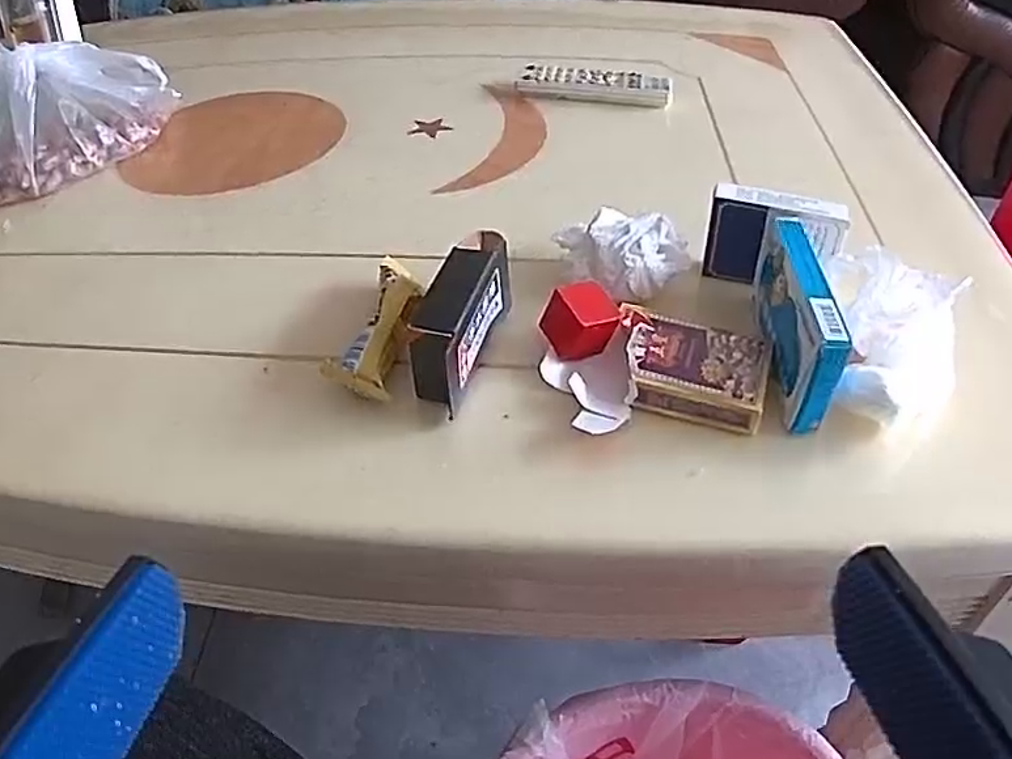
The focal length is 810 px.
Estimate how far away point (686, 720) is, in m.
0.504
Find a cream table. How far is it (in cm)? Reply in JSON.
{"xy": [249, 490], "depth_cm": 38.7}
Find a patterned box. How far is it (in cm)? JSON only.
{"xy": [699, 369], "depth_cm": 41.9}
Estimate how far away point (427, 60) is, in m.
0.799
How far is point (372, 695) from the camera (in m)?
0.773
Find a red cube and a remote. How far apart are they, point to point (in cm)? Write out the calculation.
Red cube: pixel (579, 319), depth ≈ 42.9 cm
Remote: pixel (596, 83), depth ≈ 71.0 cm
Gap across the image ≈ 22.7 cm
Depth gap = 71.0 - 42.9 = 28.1 cm
Straight-line distance = √(gap across the image² + depth gap²) = √(22.7² + 28.1²) = 36.1 cm
